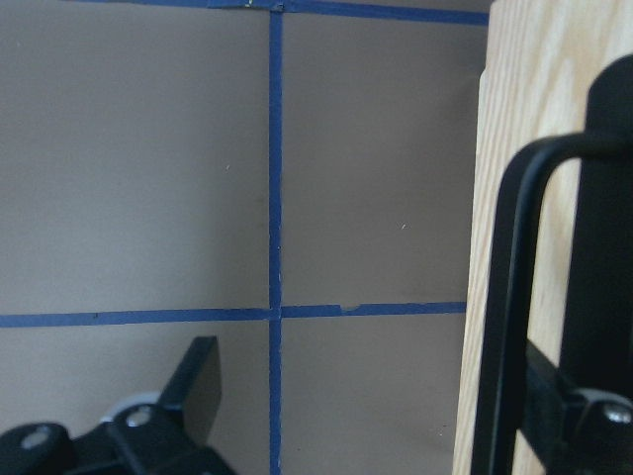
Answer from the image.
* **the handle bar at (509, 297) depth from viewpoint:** 11.8 centimeters
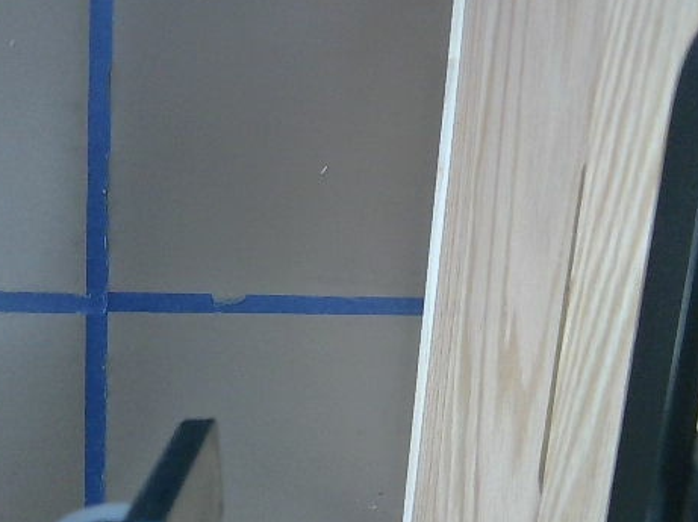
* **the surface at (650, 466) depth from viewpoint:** 12.0 centimeters
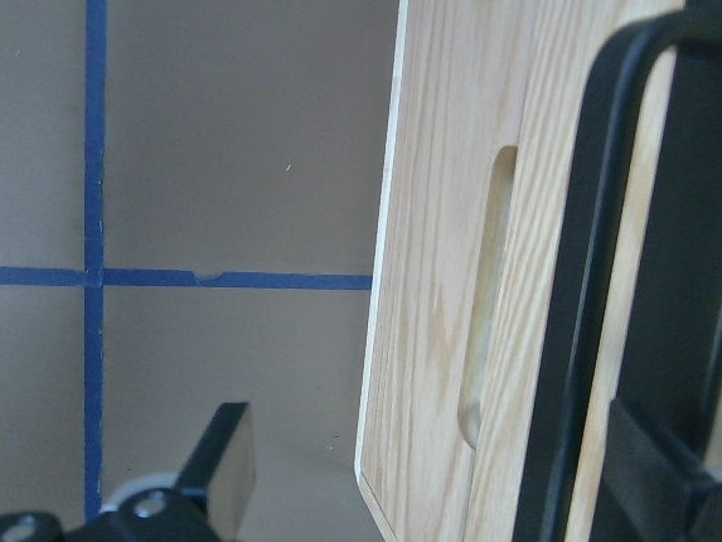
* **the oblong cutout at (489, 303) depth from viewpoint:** 23.9 centimeters
